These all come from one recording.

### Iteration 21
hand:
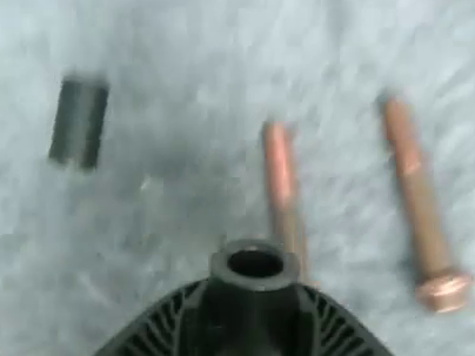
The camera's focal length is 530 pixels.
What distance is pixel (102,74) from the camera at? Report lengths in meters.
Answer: 0.233
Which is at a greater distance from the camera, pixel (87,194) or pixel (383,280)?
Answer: pixel (87,194)
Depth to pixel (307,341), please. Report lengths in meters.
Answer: 0.114

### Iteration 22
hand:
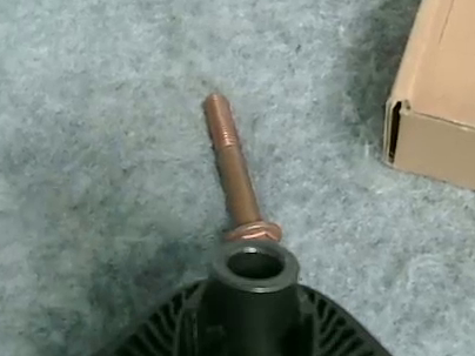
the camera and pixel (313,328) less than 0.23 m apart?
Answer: Yes
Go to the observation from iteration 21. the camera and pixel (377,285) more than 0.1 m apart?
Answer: Yes
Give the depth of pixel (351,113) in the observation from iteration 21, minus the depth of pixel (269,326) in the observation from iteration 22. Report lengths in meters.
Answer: 0.083
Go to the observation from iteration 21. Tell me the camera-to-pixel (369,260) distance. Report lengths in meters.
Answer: 0.183
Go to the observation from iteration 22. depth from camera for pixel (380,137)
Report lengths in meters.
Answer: 0.202
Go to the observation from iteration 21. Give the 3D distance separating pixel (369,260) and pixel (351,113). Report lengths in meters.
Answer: 0.055
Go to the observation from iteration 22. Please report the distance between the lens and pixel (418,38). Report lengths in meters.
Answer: 0.171
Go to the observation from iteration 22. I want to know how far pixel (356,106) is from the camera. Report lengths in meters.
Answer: 0.211
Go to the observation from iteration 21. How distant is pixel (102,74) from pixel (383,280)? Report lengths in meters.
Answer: 0.144
